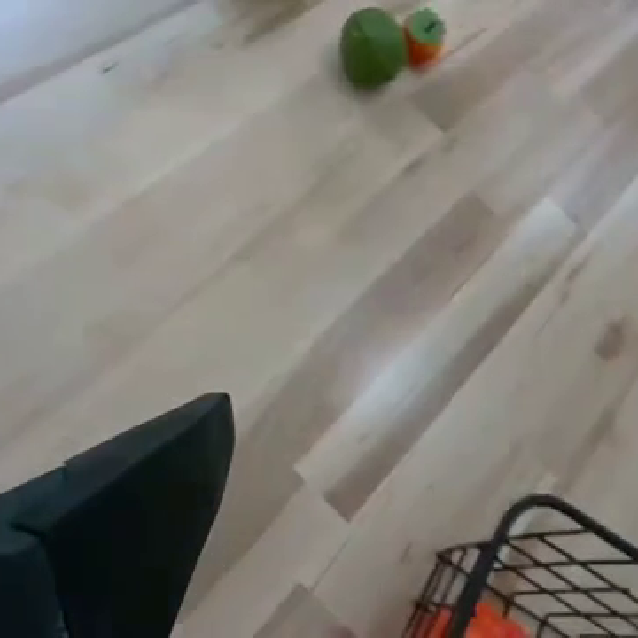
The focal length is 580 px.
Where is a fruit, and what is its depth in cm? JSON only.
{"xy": [373, 43], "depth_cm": 38.0}
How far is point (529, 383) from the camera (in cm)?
39.1
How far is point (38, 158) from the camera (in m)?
0.326
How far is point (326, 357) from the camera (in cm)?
35.0
